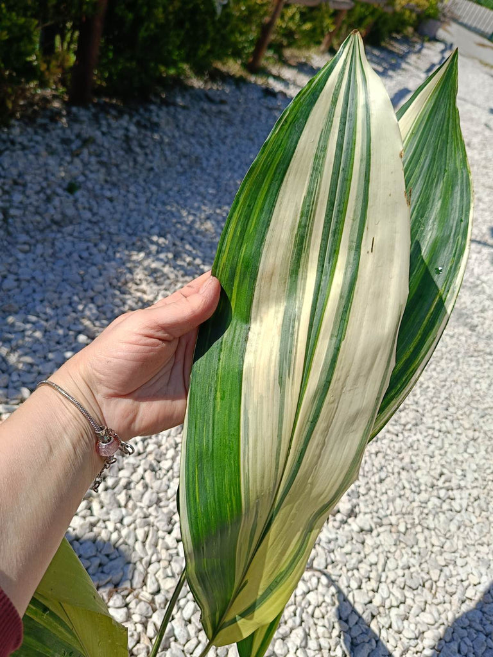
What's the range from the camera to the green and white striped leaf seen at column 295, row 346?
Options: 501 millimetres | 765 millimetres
501 millimetres
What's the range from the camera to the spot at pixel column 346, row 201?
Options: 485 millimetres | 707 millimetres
485 millimetres
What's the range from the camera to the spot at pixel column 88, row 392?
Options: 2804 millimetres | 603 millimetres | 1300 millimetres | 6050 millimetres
603 millimetres
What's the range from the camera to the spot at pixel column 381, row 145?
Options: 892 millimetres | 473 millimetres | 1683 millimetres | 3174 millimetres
473 millimetres
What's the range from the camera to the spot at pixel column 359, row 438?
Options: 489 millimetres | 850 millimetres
489 millimetres
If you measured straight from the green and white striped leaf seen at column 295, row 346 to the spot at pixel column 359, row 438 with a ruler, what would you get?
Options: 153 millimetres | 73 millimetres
73 millimetres
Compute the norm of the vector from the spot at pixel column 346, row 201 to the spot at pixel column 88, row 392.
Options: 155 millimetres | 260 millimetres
260 millimetres
